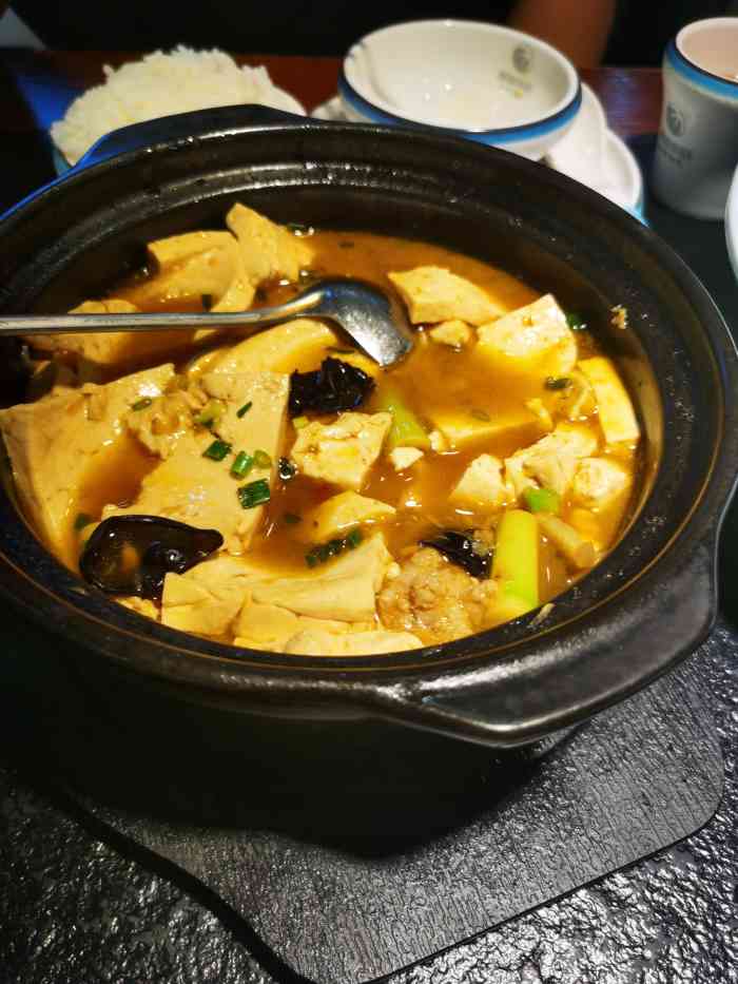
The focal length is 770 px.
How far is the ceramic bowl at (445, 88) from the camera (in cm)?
40.0
